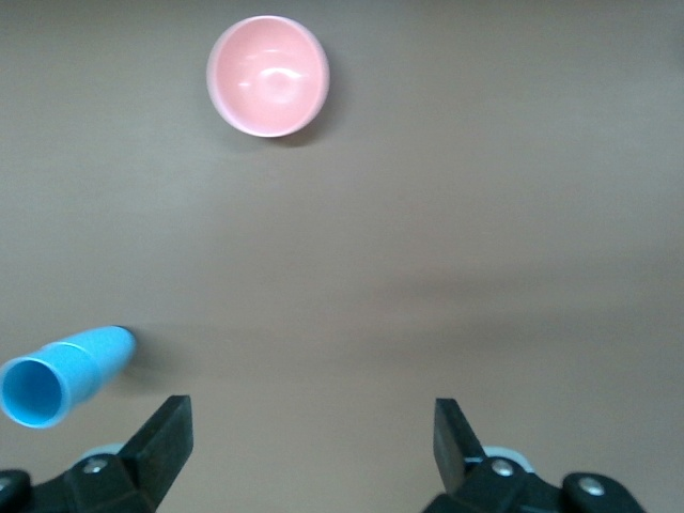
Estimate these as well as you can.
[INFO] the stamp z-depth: Stamp not visible.
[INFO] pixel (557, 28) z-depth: 20.1 in.
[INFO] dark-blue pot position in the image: Dark-blue pot not visible.
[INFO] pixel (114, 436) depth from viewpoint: 24.0 in.
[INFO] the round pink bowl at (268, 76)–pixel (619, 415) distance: 26.3 in.
